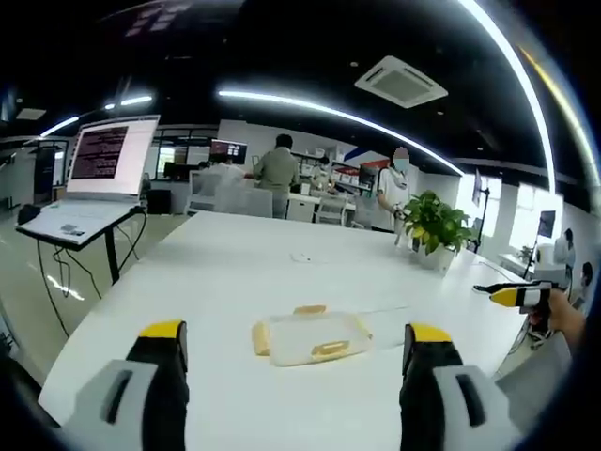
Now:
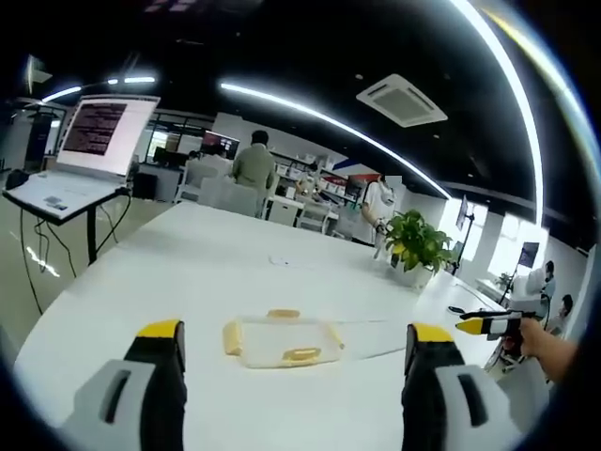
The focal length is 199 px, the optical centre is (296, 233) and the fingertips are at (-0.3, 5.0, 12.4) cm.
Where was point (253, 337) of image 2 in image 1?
[281, 335]
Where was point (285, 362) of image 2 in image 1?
[315, 357]
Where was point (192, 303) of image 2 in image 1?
[218, 310]
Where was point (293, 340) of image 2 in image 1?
[321, 335]
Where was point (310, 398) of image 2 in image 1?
[340, 391]
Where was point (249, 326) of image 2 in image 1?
[276, 325]
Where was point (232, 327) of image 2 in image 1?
[260, 328]
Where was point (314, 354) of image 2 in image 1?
[342, 347]
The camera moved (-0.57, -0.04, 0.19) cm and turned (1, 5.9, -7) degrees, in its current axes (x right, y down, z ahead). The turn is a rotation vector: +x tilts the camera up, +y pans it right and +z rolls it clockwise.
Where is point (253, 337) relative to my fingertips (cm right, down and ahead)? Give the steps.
Match in image 1: (281, 335)
Lens distortion: too large to triangulate
Estimated depth ≈ 28.5 cm
Right of the camera ≈ -7.0 cm
Down from the camera ≈ 16.8 cm
From the fingertips = (right, down, depth) - fingertips = (-7.0, 16.8, 28.5) - (-0.3, 5.0, 12.4) = (-6.7, 11.8, 16.1) cm
Between the fingers? no
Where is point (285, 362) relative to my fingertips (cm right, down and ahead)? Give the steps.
Match in image 1: (315, 357)
Lens distortion: too large to triangulate
Estimated depth ≈ 24.1 cm
Right of the camera ≈ -1.5 cm
Down from the camera ≈ 18.4 cm
From the fingertips = (right, down, depth) - fingertips = (-1.5, 18.4, 24.1) - (-0.3, 5.0, 12.4) = (-1.2, 13.4, 11.7) cm
Between the fingers? no
